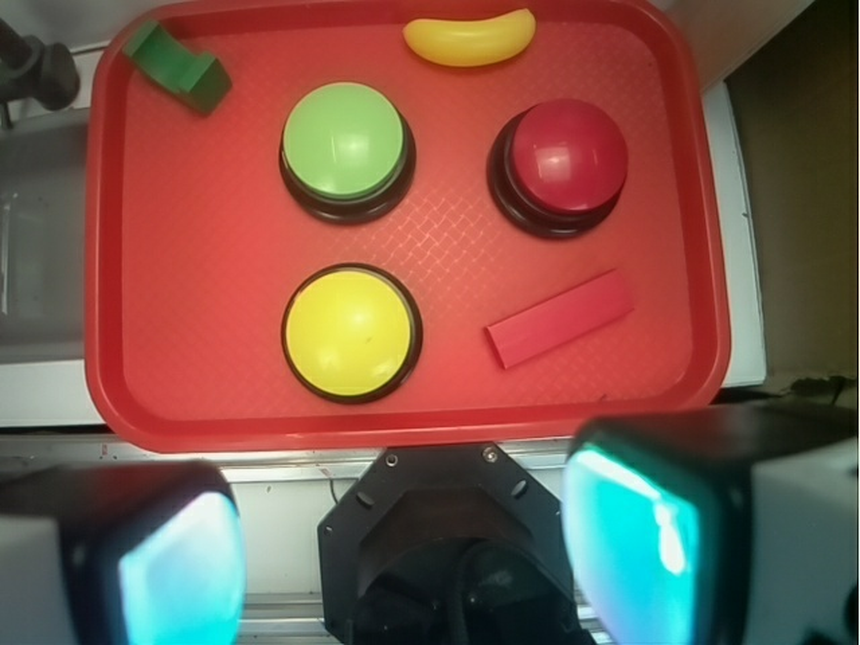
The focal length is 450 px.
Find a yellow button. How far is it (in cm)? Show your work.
Pixel: (352, 333)
Edge pixels: (349, 268), (349, 395)
Size in the image = 395 - 268 = 127 px
True size ~ 7.2 cm
Depth = focal length * true size / size in the image = 450 * 7.2 / 127 = 25.5 cm
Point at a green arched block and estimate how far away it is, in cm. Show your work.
Pixel: (178, 65)
Edge pixels: (134, 36), (223, 96)
Size in the image = sqrt((223 - 134)**2 + (96 - 36)**2) = 107 px
True size ~ 6.8 cm
Depth = focal length * true size / size in the image = 450 * 6.8 / 107 = 28.6 cm
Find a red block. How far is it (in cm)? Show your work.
Pixel: (559, 319)
Edge pixels: (495, 349), (629, 288)
Size in the image = sqrt((629 - 495)**2 + (349 - 288)**2) = 147 px
True size ~ 9.5 cm
Depth = focal length * true size / size in the image = 450 * 9.5 / 147 = 29.1 cm
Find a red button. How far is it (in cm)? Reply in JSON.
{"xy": [562, 159], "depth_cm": 24.9}
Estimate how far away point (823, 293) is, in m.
0.242
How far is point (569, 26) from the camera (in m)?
0.294
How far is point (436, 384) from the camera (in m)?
0.281
